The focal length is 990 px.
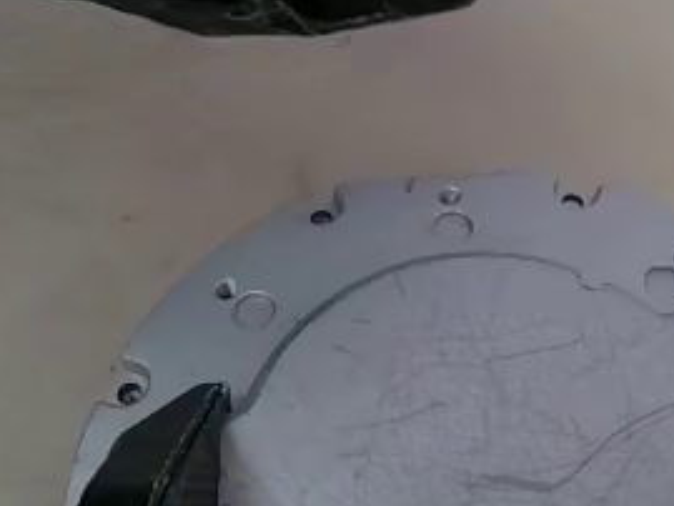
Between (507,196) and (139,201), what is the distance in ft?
0.199

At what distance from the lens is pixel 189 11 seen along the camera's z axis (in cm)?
9.8

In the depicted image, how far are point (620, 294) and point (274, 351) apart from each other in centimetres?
3.8

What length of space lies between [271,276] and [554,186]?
0.036 m

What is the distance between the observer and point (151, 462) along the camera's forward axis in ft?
0.287

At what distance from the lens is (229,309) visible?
0.373ft

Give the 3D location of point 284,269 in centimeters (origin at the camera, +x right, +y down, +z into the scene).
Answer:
(-0.6, 0.2, 11.7)

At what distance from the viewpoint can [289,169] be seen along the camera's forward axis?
0.488ft

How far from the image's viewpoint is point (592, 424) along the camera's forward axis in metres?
0.098

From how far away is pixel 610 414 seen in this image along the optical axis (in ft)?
0.324

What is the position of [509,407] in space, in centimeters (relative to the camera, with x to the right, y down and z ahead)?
(1.8, 1.6, 10.0)

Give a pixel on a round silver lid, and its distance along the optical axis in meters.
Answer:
(469, 499), 0.095 meters

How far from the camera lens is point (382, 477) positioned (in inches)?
3.80

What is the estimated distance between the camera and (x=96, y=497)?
83mm
